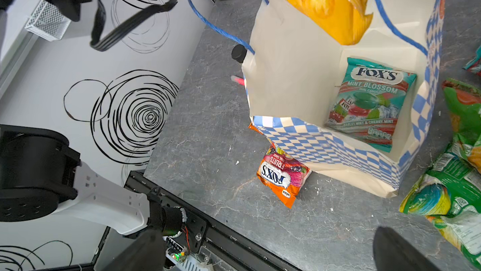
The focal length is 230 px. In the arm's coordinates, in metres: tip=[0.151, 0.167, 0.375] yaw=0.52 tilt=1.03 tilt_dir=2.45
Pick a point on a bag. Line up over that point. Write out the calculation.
Bag: pixel (301, 137)
Going straight down, the gripper lands at: (374, 231)
Error right in the picture ≈ -0.033 m
Error up in the picture ≈ 0.091 m
Picture right, in the arm's axes = (cos(yaw), sin(yaw)) = (cos(0.52), sin(0.52)) = (0.868, 0.497)
Picture up, in the arm's axes = (-sin(yaw), cos(yaw)) = (-0.497, 0.868)
Move = error right × picture right + error up × picture up = -0.033 × (0.868, 0.497) + 0.091 × (-0.497, 0.868) = (-0.074, 0.063) m
New position = tip + move = (0.151, 0.167) + (-0.074, 0.063) = (0.077, 0.230) m
Distance to move = √((-0.074)² + 0.063²) = 0.097 m
Lined up before moving (within 0.02 m)? 0.097 ≥ 0.02, so no
